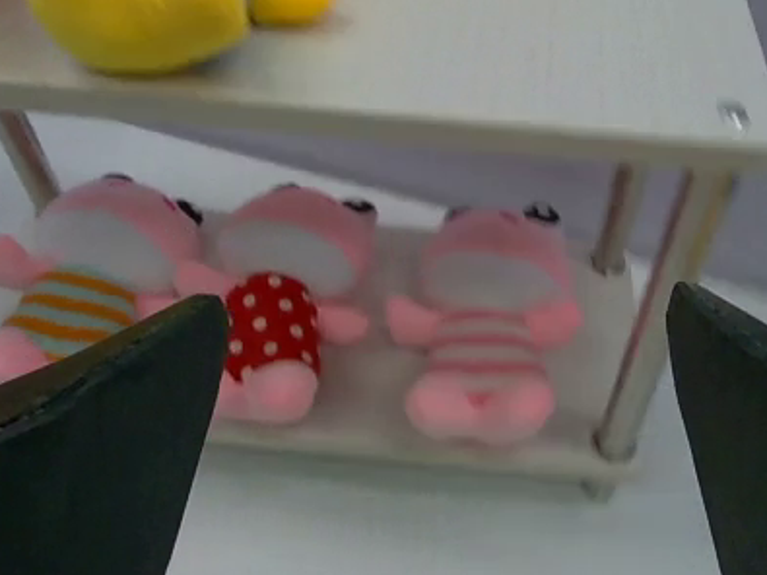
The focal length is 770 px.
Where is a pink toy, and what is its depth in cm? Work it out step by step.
Location: (500, 307)
Edges: (462, 210), (511, 444)
Size in pixels = sqrt((511 - 462)**2 + (444 - 210)**2) = 239 px
True size ~ 15.9 cm
Distance = focal length * true size / size in pixels = 770 * 15.9 / 239 = 51.2 cm
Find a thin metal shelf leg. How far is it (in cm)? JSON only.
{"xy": [703, 197], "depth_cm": 33.4}
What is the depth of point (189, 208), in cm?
57.7
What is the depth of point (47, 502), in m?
0.09
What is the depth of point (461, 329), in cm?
49.2
